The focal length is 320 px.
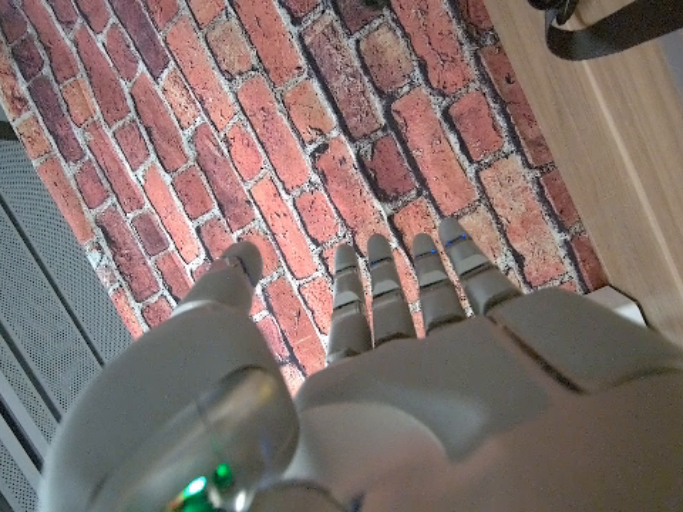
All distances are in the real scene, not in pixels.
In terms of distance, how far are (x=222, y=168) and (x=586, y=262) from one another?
2.003ft

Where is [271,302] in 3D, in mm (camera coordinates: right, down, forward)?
(-130, 79, 584)

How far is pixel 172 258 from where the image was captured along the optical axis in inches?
25.02

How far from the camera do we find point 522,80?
430 millimetres

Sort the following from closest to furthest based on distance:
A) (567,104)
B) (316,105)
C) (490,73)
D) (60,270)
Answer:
(567,104), (490,73), (316,105), (60,270)

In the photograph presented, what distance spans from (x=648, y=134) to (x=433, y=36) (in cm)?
30.8

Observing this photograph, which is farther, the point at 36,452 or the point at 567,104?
the point at 36,452

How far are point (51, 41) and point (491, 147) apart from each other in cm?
87.1

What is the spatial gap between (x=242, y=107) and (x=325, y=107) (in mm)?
149

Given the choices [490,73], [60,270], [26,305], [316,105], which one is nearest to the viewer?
[490,73]

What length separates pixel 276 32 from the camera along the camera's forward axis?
1.679 feet

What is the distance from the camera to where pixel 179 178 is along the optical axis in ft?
2.00

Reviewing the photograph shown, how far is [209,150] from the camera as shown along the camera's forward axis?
1.916 ft

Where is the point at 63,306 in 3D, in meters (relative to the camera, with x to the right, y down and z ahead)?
(-1.053, 0.177, 1.216)

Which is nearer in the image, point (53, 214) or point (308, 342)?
point (308, 342)

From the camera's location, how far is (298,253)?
0.56 m

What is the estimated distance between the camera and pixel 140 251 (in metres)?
0.65

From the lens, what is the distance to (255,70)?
52.8 cm

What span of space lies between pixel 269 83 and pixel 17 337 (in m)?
1.22

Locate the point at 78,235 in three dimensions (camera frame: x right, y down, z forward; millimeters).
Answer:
(-551, -39, 677)

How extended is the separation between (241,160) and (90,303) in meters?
1.16

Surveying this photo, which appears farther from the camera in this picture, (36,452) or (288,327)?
(36,452)

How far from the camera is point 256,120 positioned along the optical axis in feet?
1.77
